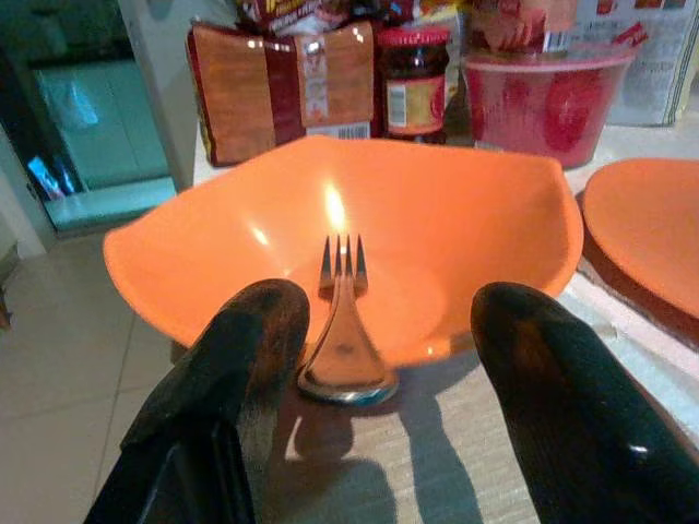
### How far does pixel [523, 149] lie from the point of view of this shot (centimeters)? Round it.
36 cm

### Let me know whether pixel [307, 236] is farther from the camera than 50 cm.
no

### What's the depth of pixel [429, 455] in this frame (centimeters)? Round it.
15 cm

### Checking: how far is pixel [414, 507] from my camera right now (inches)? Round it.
5 in

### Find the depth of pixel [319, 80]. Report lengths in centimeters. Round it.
40 cm

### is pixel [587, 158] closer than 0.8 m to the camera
yes

